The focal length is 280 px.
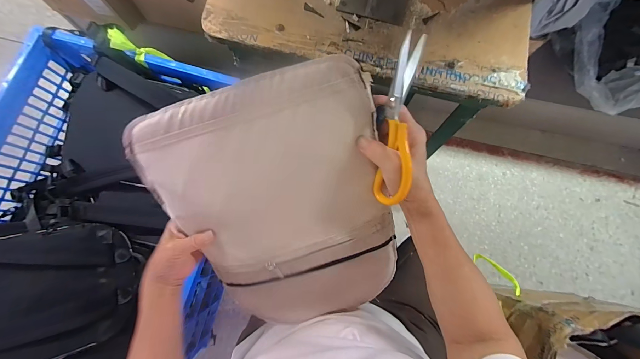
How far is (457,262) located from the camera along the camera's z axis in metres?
0.332

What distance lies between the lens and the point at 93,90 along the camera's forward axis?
0.755 metres

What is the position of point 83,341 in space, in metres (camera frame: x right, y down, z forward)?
(-0.513, 0.353, 0.604)

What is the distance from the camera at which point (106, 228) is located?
27.40 inches

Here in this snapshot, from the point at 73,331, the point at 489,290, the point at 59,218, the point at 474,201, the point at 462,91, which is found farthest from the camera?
the point at 474,201

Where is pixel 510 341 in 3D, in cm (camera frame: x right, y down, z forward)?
(21.1, 17.9, 30.8)

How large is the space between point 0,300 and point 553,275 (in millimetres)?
1714

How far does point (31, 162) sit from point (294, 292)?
3.091ft

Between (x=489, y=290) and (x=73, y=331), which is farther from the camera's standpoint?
(x=73, y=331)

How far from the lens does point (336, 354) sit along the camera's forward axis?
12.29 inches

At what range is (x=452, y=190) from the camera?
3.857ft

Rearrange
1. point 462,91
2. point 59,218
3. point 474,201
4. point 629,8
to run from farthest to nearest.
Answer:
point 474,201 > point 629,8 > point 59,218 > point 462,91

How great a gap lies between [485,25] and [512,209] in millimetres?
990

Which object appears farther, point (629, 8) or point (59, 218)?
point (629, 8)

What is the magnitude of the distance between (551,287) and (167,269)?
1.363 meters

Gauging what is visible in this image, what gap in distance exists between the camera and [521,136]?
137.2 centimetres

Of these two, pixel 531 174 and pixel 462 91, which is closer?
pixel 462 91

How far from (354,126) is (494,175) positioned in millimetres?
1124

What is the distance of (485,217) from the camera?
1.150 m

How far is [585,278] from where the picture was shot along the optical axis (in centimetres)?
109.8

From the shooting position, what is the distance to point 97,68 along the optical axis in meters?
0.767

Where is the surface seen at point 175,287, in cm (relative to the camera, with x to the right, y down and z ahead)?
(-20.2, 15.1, 38.7)

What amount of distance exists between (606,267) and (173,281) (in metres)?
1.532
